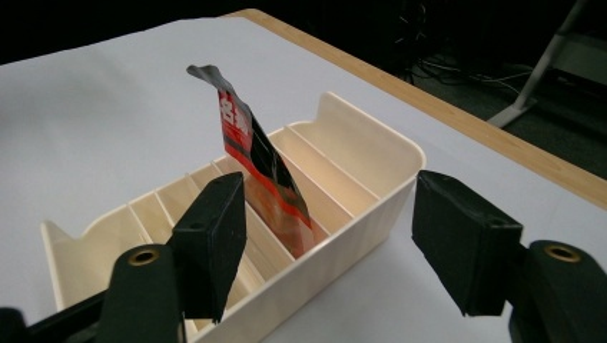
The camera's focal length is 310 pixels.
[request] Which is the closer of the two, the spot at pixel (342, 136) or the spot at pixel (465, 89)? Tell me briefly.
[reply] The spot at pixel (342, 136), I think.
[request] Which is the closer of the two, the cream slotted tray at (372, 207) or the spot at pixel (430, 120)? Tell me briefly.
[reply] The cream slotted tray at (372, 207), I think.
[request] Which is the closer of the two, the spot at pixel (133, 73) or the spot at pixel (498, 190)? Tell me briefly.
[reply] The spot at pixel (498, 190), I think.
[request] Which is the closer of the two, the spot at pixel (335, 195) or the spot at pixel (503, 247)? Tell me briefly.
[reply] The spot at pixel (503, 247), I think.
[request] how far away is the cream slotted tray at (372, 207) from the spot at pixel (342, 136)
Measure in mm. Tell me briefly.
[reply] Best guess: 111 mm.
